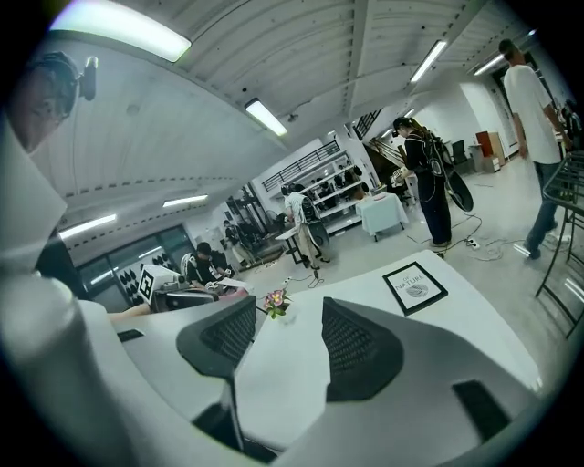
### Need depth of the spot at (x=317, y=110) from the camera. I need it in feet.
8.2

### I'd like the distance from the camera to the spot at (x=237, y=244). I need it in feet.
13.5

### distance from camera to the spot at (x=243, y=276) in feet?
13.3

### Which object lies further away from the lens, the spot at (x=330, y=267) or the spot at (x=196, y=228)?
spot at (x=196, y=228)

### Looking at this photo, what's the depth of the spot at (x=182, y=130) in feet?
4.5

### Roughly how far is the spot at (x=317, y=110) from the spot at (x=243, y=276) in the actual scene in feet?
16.1

